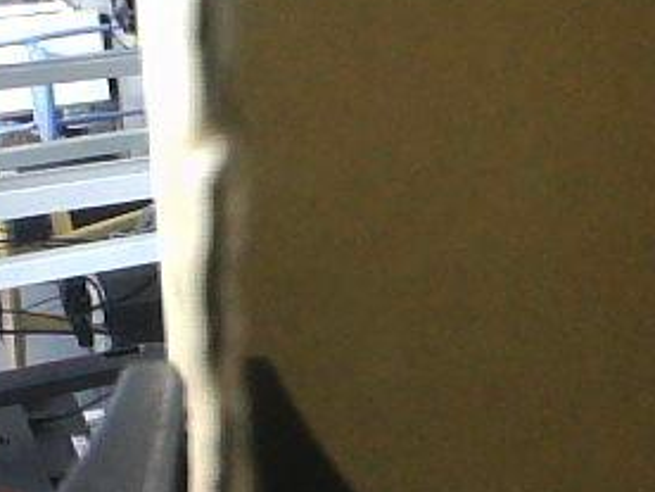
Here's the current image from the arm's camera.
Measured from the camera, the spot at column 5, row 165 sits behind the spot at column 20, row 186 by 0.5 metres.
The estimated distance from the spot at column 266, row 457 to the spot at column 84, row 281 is 2.2 metres.
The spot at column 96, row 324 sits 2.2 metres from the camera.
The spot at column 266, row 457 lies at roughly 0.1 metres from the camera.
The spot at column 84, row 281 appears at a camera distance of 2.3 metres.
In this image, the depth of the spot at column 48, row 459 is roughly 1.5 metres.
